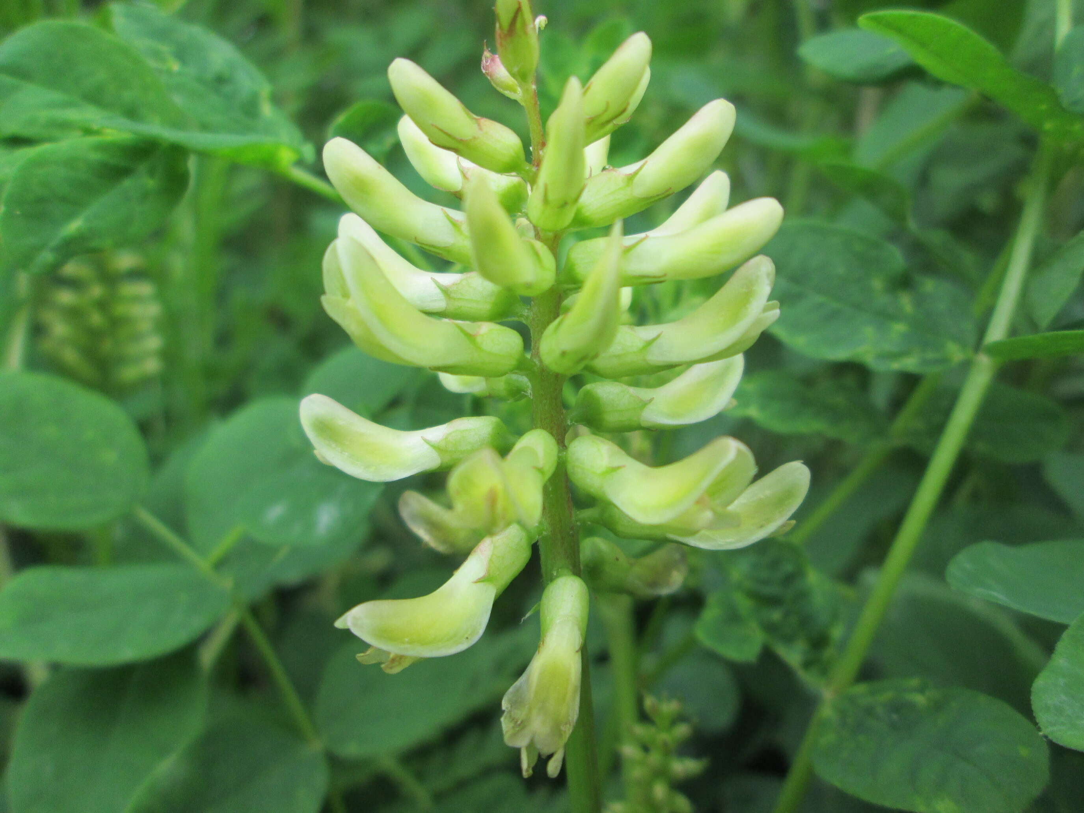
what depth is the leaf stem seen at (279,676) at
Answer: About 4.2 inches.
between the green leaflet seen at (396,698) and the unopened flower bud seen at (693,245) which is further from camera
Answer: The green leaflet.
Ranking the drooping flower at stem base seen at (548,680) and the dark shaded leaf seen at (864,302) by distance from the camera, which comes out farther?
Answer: The dark shaded leaf.
